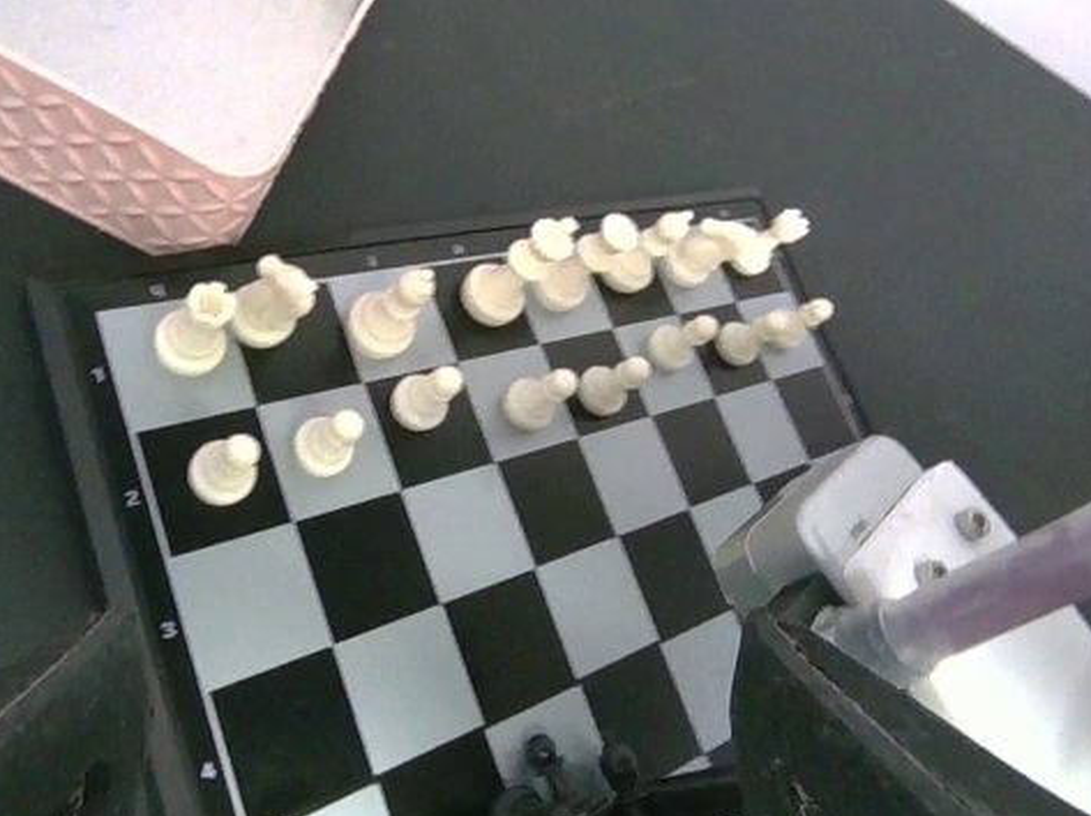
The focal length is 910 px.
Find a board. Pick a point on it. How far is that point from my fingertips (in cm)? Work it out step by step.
Where the fingertips would meet: pixel (445, 667), depth ~ 9.6 cm
Board: pixel (367, 635), depth ~ 22.4 cm
Forward = object depth - fingertip depth = 22.4 - 9.6 = 12.8 cm
Right of the fingertips ~ -1.8 cm
Down from the fingertips ~ 3.6 cm
Straight-line distance = sqrt(forward**2 + right**2 + down**2) = sqrt(12.8**2 + (-1.8)**2 + 3.6**2) = 13.4 cm
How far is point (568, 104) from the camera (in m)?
0.360
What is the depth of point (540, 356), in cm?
28.2
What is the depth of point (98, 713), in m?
0.082
